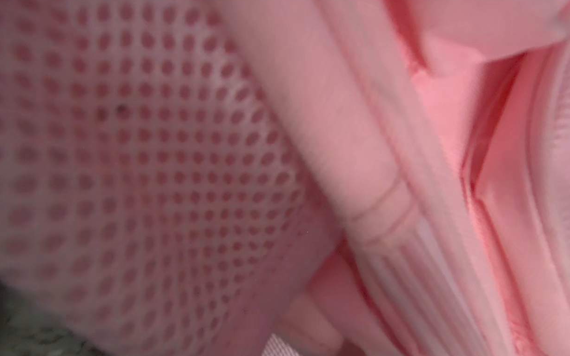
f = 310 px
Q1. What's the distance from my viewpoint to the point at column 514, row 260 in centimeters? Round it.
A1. 9 centimeters

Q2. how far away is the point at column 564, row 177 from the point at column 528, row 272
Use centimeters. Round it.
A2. 3 centimeters

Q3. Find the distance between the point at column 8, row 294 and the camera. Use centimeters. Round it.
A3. 8 centimeters

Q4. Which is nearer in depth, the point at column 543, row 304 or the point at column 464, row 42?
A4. The point at column 464, row 42

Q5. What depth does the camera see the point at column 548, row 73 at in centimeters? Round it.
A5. 8 centimeters

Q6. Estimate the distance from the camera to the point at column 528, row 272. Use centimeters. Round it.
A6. 9 centimeters

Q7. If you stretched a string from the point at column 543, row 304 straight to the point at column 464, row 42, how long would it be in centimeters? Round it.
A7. 9 centimeters

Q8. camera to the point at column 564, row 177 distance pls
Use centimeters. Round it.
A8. 8 centimeters

